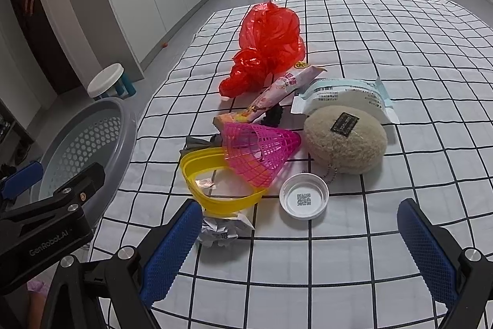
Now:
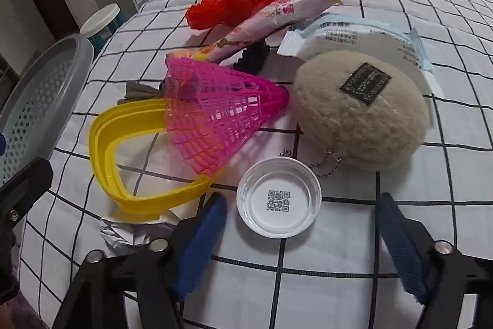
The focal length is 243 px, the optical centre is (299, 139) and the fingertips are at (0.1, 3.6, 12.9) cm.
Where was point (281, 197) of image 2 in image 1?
[305, 197]
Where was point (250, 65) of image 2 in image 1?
[272, 121]
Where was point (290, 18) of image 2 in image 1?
[294, 87]
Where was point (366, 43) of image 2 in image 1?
[344, 98]
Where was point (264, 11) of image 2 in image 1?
[277, 84]
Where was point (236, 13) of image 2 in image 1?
[254, 84]
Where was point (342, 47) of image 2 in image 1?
[329, 103]
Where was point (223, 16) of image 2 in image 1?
[246, 87]
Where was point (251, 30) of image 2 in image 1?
[272, 99]
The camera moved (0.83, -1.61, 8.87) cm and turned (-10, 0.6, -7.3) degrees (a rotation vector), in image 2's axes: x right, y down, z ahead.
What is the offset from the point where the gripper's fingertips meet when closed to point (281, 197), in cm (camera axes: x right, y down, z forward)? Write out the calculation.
Match in image 1: (305, 197)
Lens distortion: small
With the camera's turn undone = (305, 197) rotated by (10, -0.6, 7.3) degrees = (298, 154)
Disparity in y = 154 - 197 = -43 px
Pixels from centre = 154 - 139 = 15 px
Depth = (focal length * move down - pixels from centre * move ahead) / disparity = (243 * (-1.61) - 15 * 8.87) / (-43) = (-391.23 - 133.05) / (-43) = -524.28 / (-43) = 12.2 cm
Right of the camera = (x - centre x) * depth / focal length = (281 - 299) * 12.2 / 243 = -0.9 cm
Down from the camera = (y - centre y) * depth / focal length = (197 - 139) * 12.2 / 243 = 2.9 cm
Offset = (right, down, depth) - fingertips = (-0.9, 2.9, 12.2) - (0.1, 3.6, 12.9) = (-1.0, -0.7, -0.7) cm
Between the fingers? yes
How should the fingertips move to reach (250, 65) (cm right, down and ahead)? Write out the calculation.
Match in image 1: (272, 121)
Lens distortion: too large to triangulate
Estimated depth ≈ 15.9 cm
Right of the camera ≈ -3.4 cm
Down from the camera ≈ -5.1 cm
Offset = (right, down, depth) - fingertips = (-3.4, -5.1, 15.9) - (0.1, 3.6, 12.9) = (-3.5, -8.7, 3.0) cm
Between the fingers? no
